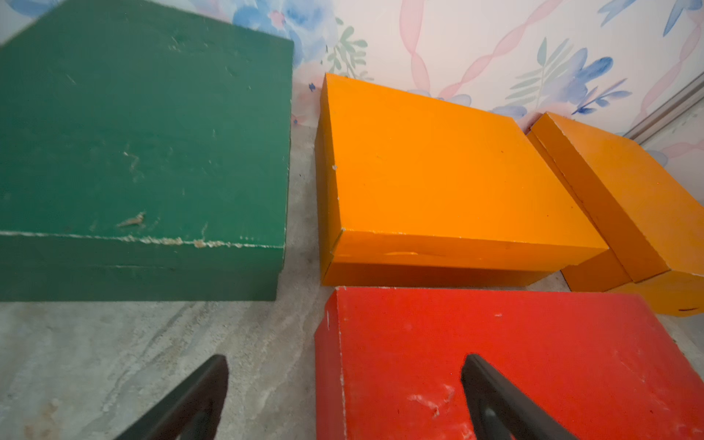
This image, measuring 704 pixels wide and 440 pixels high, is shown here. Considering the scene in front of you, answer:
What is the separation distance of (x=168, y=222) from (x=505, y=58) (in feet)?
1.75

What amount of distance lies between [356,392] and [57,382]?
0.24m

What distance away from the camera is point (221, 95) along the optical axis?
25.7 cm

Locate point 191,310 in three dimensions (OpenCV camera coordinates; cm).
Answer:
(-15.6, 8.1, 24.7)

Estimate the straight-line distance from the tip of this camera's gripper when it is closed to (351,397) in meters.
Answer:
0.06

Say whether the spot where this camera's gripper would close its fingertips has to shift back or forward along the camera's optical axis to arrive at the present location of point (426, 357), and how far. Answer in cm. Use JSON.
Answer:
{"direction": "forward", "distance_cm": 7.0}

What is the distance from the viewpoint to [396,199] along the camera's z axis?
0.791ft

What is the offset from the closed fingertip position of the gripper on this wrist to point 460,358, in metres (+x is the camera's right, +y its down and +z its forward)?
(0.078, 0.036, 0.076)

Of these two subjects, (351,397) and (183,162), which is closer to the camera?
(351,397)

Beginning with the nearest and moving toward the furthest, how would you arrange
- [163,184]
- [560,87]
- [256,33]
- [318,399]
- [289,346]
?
[163,184], [318,399], [289,346], [256,33], [560,87]

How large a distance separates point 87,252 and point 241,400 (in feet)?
0.53

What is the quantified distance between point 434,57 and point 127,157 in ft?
1.43

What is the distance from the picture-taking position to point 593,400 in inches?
7.15

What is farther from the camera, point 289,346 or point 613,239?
point 613,239

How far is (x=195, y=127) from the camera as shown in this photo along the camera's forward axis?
0.734 ft

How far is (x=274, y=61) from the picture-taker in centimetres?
32.3

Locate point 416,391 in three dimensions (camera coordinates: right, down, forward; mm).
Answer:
(43, 96, 152)

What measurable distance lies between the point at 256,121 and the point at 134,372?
0.24 m

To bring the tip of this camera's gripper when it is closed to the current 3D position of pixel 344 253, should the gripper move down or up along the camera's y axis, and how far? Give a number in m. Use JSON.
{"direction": "up", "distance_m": 0.024}

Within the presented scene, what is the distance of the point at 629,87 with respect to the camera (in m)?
0.48

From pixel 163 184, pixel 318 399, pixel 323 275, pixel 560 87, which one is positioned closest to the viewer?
pixel 163 184

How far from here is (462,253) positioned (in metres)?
0.26

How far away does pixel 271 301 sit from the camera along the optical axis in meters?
0.27

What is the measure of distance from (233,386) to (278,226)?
0.488ft

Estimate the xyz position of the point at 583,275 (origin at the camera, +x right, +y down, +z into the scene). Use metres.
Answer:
(0.388, 0.077, 0.403)

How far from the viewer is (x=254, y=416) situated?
21.6 cm
